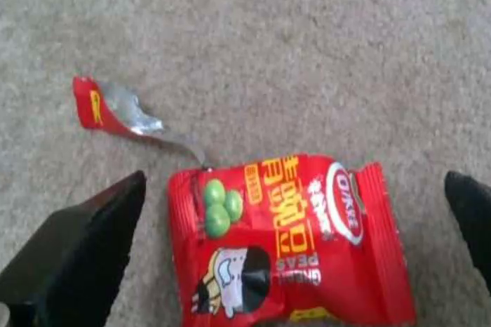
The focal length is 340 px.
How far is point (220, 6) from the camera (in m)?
0.160
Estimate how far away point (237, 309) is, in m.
0.104
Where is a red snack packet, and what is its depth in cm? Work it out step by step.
Pixel: (285, 248)
Edges: (176, 276), (397, 230)
Size in pixels = √((397 − 176)² + (276 − 230)²) = 226 px
Actual size ≈ 7.4 cm
Distance = focal length × actual size / size in pixels = 340 × 7.4 / 226 = 11.1 cm
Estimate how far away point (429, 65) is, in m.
0.149
